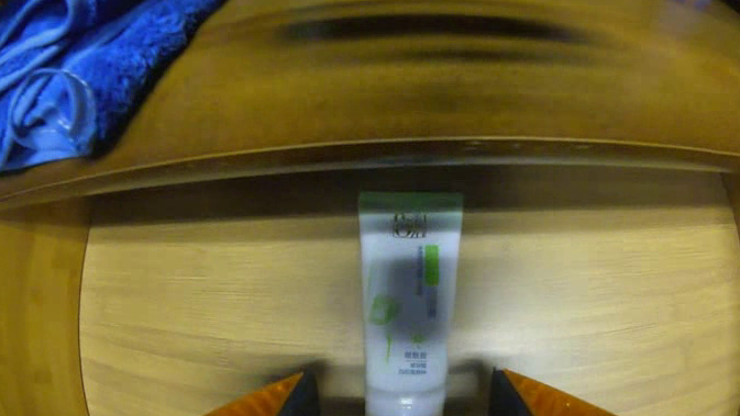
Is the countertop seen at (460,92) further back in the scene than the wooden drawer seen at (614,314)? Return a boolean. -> False
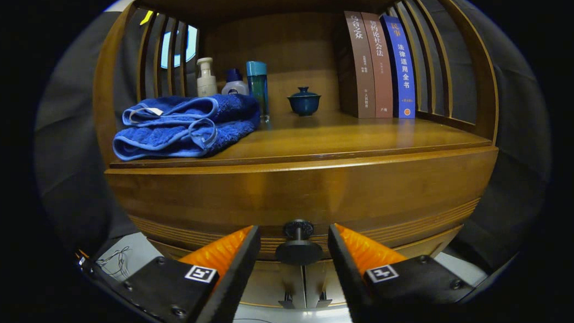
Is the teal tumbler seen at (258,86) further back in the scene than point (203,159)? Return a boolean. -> True
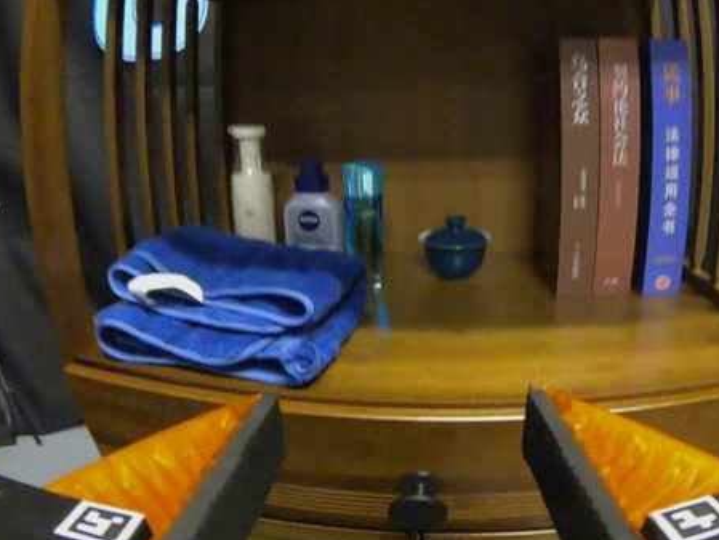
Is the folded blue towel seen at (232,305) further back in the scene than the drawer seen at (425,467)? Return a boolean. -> True
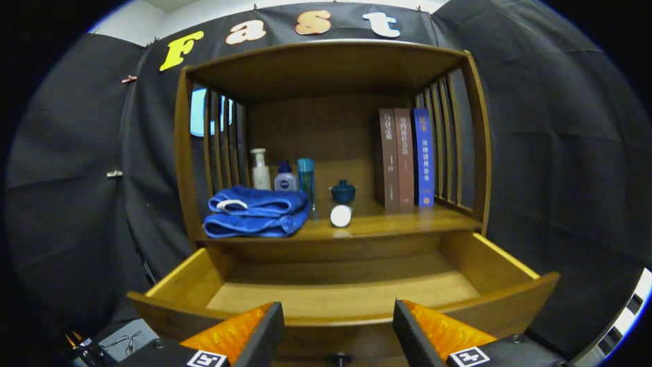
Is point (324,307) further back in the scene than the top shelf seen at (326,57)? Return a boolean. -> False
